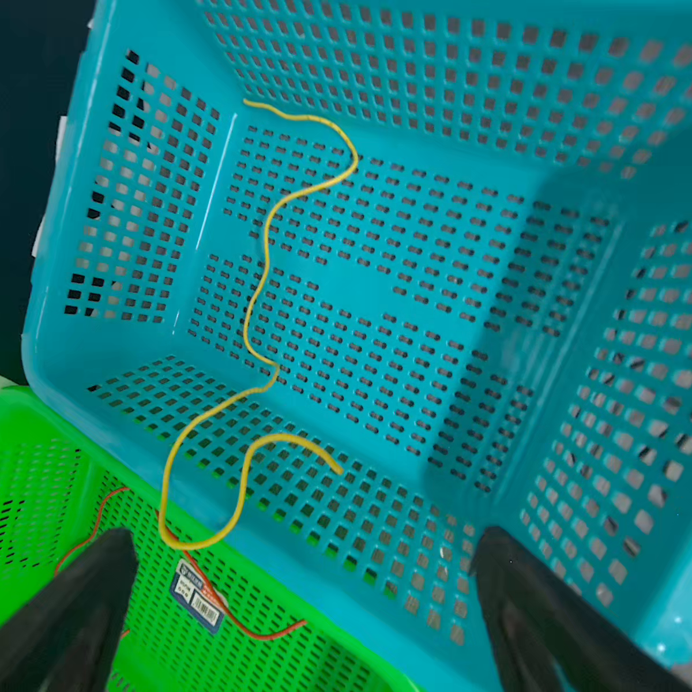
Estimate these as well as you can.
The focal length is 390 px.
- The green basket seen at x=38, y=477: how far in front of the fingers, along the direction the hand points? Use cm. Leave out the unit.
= 18.3
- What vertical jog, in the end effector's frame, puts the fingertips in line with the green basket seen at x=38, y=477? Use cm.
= down 16.7
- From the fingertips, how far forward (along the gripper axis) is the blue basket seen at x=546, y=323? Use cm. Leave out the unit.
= 14.0
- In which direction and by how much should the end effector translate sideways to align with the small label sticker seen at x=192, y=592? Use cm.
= left 8.7
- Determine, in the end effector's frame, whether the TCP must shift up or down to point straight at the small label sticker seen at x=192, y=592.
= down
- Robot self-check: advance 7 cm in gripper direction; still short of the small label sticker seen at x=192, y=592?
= Yes.
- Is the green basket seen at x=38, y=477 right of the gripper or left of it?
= left
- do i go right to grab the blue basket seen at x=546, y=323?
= Yes.
